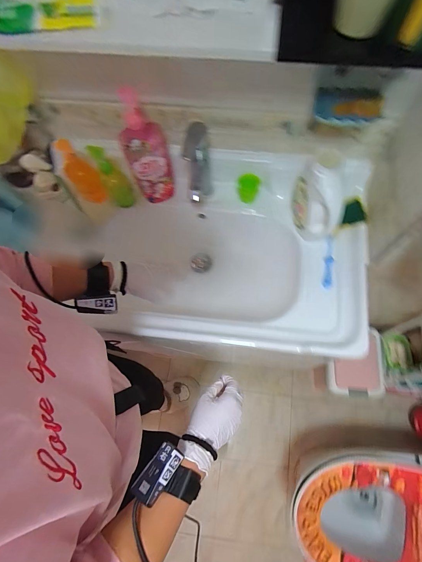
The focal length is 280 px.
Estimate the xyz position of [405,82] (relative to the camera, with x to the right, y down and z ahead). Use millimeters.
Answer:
(357, -358, 535)

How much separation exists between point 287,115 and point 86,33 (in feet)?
1.300

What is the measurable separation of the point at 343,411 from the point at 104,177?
1304 millimetres

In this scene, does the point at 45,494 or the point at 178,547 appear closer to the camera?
the point at 45,494

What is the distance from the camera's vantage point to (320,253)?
70.3cm

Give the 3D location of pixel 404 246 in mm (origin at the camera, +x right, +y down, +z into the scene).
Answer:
(386, -66, 549)

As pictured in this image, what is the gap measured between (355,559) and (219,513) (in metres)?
0.555

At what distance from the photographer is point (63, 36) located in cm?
44.4

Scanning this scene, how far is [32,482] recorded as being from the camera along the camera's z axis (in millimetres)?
197

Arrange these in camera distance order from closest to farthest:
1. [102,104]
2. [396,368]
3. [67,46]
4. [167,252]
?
[67,46] → [102,104] → [167,252] → [396,368]

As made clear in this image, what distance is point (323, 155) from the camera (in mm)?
603

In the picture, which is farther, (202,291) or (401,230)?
(202,291)

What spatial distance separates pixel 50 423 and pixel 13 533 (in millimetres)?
91

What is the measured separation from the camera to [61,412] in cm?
27.0

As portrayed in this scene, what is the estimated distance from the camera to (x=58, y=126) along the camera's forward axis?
734 mm

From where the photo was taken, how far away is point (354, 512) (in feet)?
2.908

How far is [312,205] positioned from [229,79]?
0.296 meters

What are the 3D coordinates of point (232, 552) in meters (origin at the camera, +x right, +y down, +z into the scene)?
(0.086, 1.114, 1.021)

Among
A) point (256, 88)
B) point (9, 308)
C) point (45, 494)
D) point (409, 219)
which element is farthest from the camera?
point (256, 88)

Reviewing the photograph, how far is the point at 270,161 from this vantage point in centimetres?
71.2

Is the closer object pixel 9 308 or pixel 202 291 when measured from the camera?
pixel 9 308

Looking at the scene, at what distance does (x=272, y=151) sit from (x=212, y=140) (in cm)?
15.1

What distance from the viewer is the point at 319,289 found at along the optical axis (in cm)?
71.8
